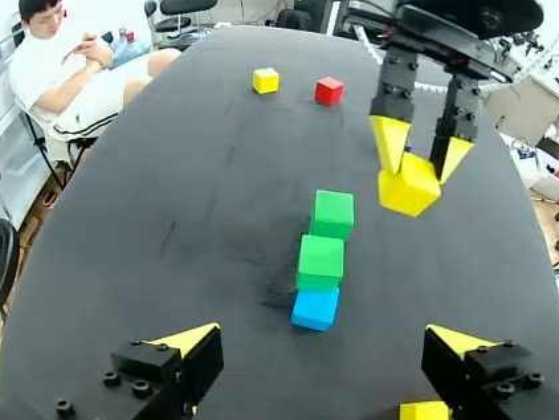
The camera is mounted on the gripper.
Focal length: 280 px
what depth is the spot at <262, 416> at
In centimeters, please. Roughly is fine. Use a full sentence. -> The camera sees the spot at <262, 416> at a depth of 17 cm.
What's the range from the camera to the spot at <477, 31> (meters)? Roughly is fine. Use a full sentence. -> The camera sees the spot at <477, 31> at a depth of 0.12 m.
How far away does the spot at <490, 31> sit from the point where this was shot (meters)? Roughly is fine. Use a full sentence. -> The spot at <490, 31> is at a depth of 0.11 m.
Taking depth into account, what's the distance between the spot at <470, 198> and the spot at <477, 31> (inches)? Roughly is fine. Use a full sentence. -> The distance of the spot at <470, 198> from the spot at <477, 31> is about 10 in.
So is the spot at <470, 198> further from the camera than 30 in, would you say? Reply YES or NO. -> NO
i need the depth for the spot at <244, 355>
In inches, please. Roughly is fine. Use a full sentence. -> The depth of the spot at <244, 355> is 8 in.
